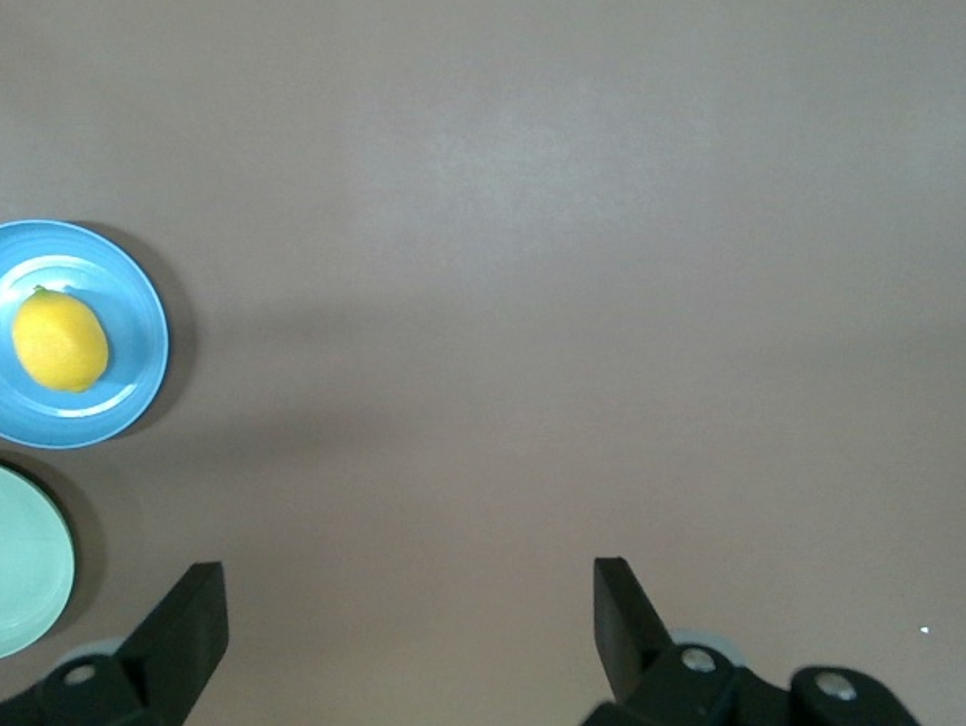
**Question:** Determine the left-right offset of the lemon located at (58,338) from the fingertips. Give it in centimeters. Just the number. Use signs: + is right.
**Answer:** -29.4

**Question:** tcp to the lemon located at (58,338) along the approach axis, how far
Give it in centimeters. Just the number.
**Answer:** 32.9

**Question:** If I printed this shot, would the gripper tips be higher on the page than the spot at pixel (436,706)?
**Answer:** yes

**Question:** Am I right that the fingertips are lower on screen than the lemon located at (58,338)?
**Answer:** yes

